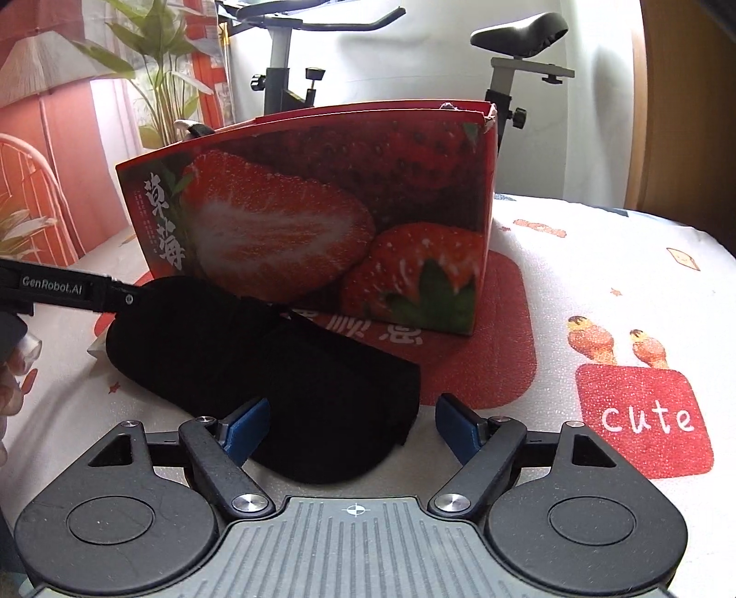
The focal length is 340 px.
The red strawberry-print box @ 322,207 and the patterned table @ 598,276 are 23.3cm apart.
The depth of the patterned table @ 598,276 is 23.6cm.
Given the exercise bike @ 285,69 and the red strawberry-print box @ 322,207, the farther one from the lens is the exercise bike.
